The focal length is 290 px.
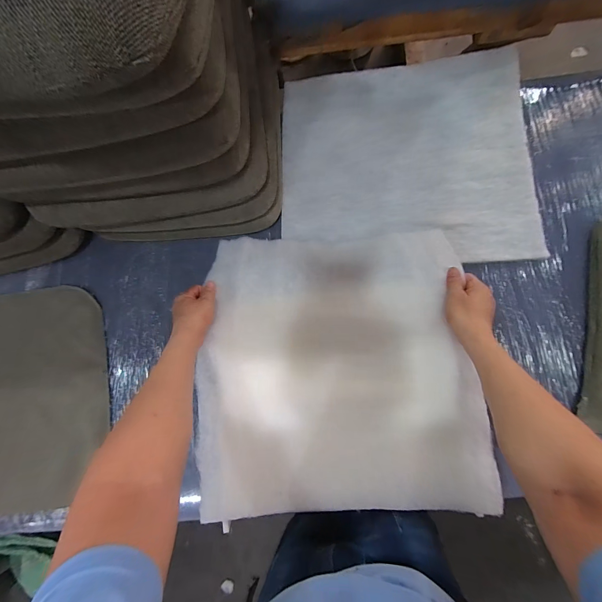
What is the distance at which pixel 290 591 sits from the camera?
343 mm

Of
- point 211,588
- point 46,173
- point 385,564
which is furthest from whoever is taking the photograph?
point 211,588

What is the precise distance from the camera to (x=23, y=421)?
624 mm

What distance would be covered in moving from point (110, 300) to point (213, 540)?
1151mm

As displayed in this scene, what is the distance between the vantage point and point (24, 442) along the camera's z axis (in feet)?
2.042

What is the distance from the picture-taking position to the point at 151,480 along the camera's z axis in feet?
0.982

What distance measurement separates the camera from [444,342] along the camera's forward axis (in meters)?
0.521

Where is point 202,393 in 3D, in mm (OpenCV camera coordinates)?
(-187, 174, 541)

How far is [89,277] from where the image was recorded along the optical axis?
2.187 feet

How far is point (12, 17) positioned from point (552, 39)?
2061mm

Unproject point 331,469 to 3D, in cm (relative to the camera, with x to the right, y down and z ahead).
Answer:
(5.5, 30.4, 51.7)

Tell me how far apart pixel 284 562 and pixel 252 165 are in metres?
0.713

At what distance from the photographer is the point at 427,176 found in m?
0.638

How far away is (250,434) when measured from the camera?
52.4 centimetres

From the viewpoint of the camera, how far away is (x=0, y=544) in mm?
631

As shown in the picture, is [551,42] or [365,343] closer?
[365,343]

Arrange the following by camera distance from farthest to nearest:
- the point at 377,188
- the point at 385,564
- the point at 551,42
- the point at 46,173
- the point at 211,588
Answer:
the point at 551,42, the point at 211,588, the point at 377,188, the point at 385,564, the point at 46,173

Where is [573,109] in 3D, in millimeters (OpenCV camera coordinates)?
(622, -437, 655)

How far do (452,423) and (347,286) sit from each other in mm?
307

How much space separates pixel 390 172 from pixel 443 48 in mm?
1394

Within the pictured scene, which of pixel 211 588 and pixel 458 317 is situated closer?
pixel 458 317

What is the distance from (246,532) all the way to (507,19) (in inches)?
71.94

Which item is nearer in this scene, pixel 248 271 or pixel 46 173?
pixel 46 173
